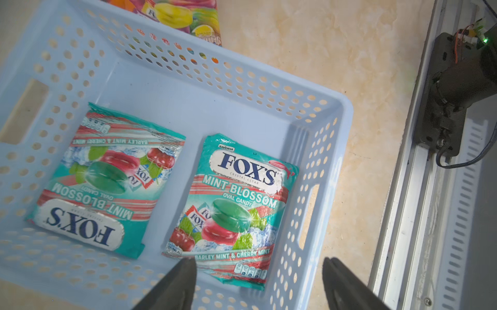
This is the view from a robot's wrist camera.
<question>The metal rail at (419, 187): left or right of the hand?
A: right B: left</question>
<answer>A: right</answer>
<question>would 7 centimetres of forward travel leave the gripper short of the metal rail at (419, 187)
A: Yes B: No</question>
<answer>A: Yes</answer>
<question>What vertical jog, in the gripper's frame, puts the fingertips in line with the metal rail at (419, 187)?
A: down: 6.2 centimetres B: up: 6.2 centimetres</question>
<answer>A: down: 6.2 centimetres</answer>
